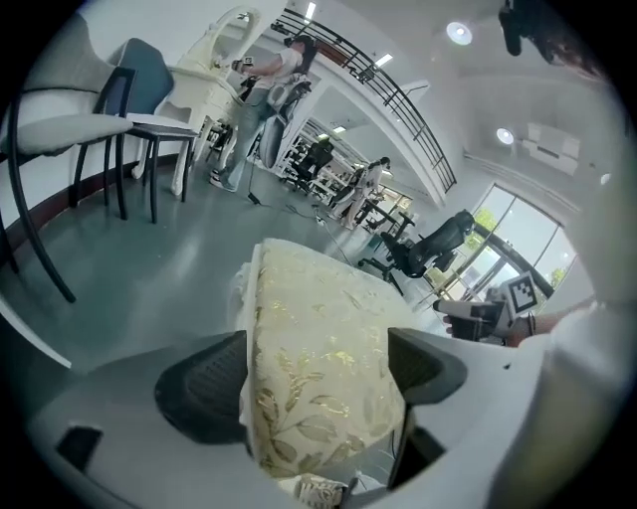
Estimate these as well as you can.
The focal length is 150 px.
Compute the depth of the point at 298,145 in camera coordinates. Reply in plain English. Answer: It's roughly 3.28 m from the lens.
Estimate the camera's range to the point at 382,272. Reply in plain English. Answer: I'd estimate 1.82 m.
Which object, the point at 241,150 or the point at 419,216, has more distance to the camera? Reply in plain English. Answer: the point at 419,216
